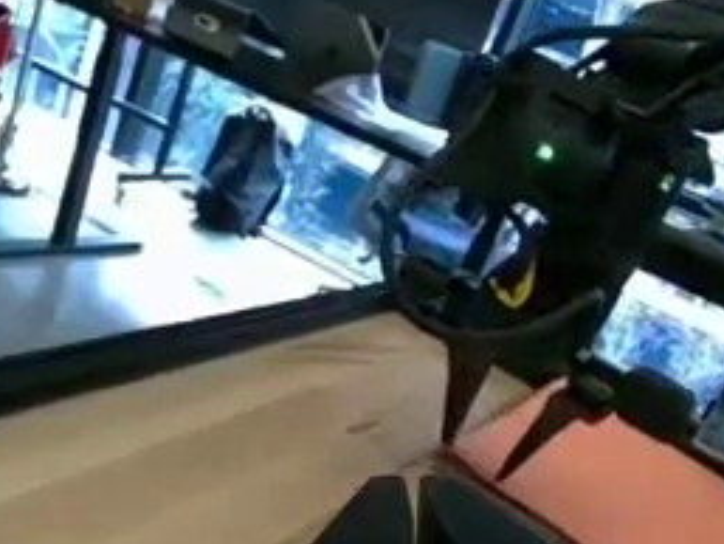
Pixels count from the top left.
**The spot at pixel (108, 257) is further than the spot at pixel (590, 85) by how much?**
Close to 2.54 m.

**Is the spot at pixel (435, 77) more than 5.8 m from where the picture was taken?**
no

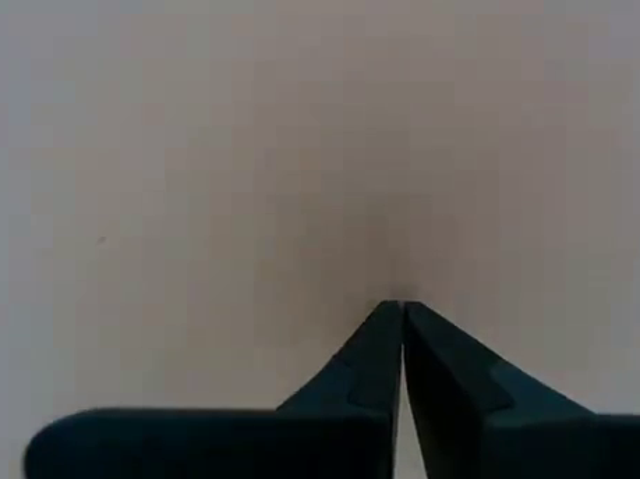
**Is the spot at pixel (360, 398) more than 0.1 m from where the picture was taken?**
no

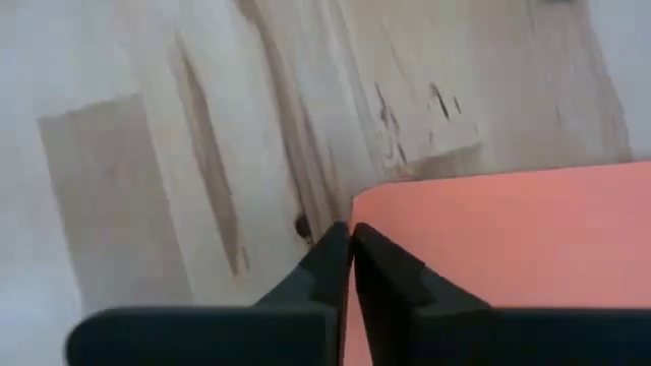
**Is the spot at pixel (107, 174) more than 0.3 m from where the picture was taken?**
no

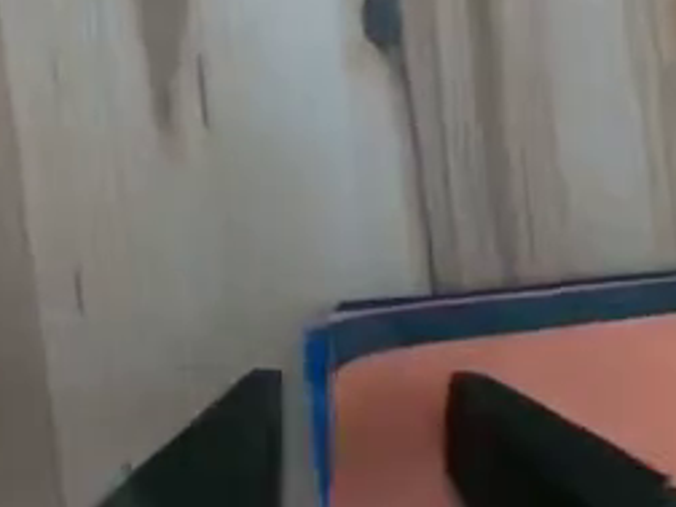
**Is the spot at pixel (575, 170) more than 0.057 m from where the picture was taken?**
yes

